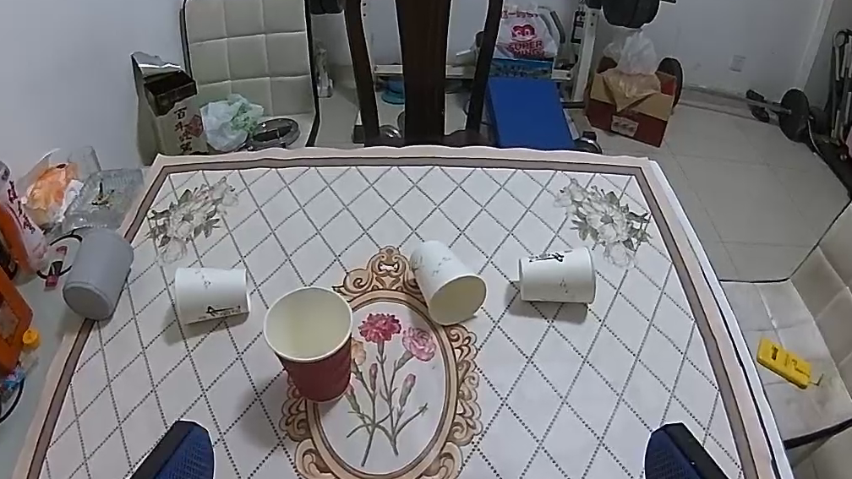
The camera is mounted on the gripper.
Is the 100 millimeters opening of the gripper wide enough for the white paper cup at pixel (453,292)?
yes
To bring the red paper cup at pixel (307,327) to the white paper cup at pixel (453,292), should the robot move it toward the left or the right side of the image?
right
